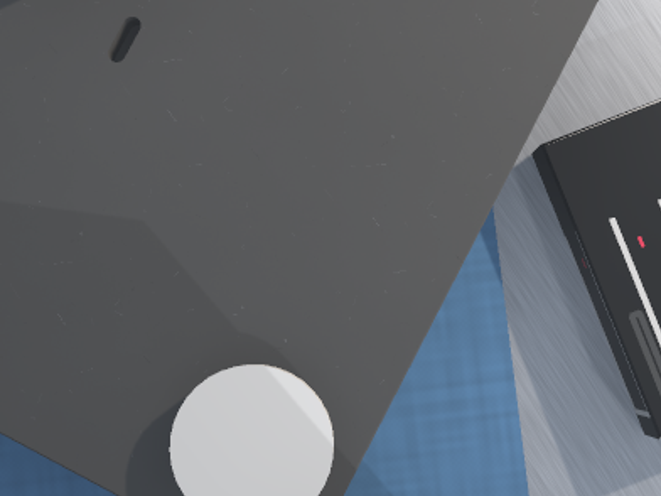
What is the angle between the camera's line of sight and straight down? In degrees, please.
5°

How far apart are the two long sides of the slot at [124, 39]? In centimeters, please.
0.5cm

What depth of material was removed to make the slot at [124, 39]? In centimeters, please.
0.8cm

